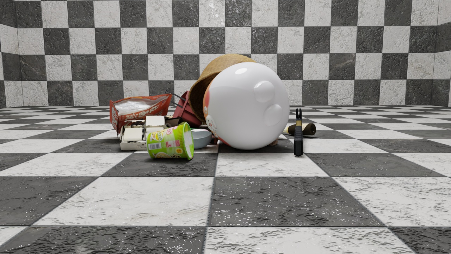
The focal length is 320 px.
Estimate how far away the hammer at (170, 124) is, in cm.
110.9
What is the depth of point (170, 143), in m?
0.82
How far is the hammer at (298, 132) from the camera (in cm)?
103.8
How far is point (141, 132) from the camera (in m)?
1.03
